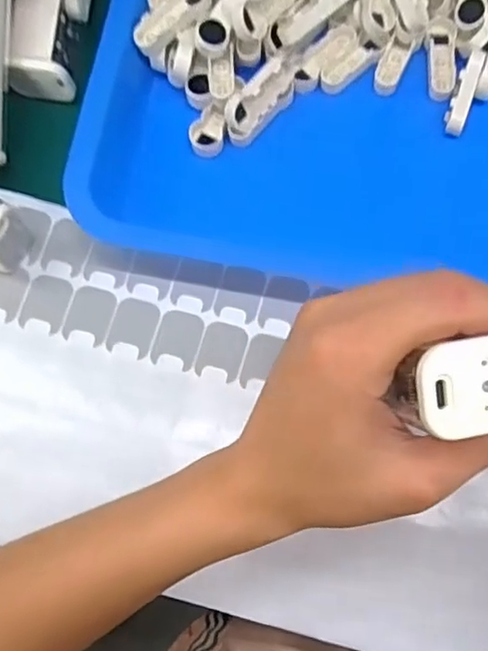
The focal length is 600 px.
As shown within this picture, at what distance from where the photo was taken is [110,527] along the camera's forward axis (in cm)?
23.3

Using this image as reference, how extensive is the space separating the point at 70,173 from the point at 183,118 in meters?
0.08

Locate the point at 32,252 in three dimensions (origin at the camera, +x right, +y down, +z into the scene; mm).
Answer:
(-121, -37, 380)

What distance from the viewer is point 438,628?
0.969 ft

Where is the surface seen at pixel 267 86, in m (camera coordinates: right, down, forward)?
(0.016, -0.132, 0.384)

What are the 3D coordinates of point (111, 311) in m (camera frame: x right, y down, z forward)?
(-0.074, -0.004, 0.361)

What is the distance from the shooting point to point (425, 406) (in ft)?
0.57

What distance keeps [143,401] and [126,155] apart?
0.455ft

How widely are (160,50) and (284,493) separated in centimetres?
29.3

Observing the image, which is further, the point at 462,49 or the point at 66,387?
the point at 462,49

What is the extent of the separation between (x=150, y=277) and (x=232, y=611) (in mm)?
194

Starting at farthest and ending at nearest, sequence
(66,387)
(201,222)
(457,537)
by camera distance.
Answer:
(201,222) > (66,387) > (457,537)

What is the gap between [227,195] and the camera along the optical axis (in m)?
0.39

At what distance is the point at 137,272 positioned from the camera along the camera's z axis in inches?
14.52

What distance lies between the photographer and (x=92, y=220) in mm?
357

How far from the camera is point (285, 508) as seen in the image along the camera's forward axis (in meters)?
0.21

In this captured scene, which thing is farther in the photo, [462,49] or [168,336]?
[462,49]

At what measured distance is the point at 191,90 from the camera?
15.59 inches

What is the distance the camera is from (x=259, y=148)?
394 mm

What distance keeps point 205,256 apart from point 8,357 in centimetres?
12.5

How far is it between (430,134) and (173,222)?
16.4cm

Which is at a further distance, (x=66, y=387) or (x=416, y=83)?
(x=416, y=83)

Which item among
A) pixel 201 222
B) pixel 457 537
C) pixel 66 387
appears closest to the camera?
pixel 457 537
